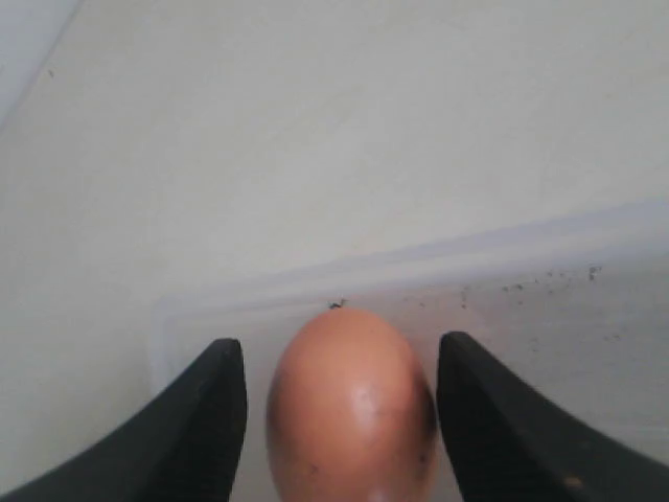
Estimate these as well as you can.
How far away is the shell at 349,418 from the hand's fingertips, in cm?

1.6

